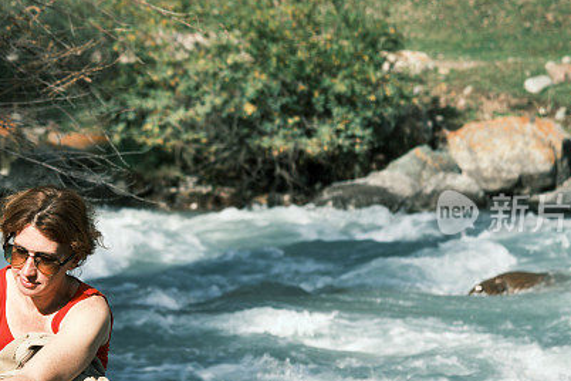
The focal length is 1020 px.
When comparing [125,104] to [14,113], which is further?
[125,104]

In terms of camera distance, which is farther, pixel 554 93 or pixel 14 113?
pixel 554 93

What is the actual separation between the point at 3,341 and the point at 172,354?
20.7 feet

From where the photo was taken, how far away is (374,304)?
37.4 feet

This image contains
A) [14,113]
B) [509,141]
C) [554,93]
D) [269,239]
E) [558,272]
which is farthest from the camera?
[554,93]

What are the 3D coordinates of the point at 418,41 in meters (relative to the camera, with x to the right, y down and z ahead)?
(3.45, -3.89, 27.40)

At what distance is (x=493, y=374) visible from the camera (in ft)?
28.7

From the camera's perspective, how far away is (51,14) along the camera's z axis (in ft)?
32.7

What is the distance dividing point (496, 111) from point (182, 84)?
283 inches

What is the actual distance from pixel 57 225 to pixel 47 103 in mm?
5435

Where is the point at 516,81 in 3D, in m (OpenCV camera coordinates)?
(4.89, -2.31, 22.45)

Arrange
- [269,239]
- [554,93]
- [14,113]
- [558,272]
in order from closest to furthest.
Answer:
[14,113] → [558,272] → [269,239] → [554,93]

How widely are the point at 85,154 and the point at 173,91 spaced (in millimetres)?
10314

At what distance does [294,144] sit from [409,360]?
915 centimetres

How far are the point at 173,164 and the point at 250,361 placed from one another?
9.97 meters

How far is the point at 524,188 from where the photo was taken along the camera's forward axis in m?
17.9

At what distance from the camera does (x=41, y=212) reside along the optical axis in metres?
3.24

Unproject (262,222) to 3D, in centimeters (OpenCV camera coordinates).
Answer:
(-38, 52, 1660)

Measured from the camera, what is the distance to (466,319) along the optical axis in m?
10.7

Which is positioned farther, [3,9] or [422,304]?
[422,304]

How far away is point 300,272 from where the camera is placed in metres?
13.2

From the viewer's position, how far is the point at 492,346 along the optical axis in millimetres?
9607

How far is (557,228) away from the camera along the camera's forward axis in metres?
15.6
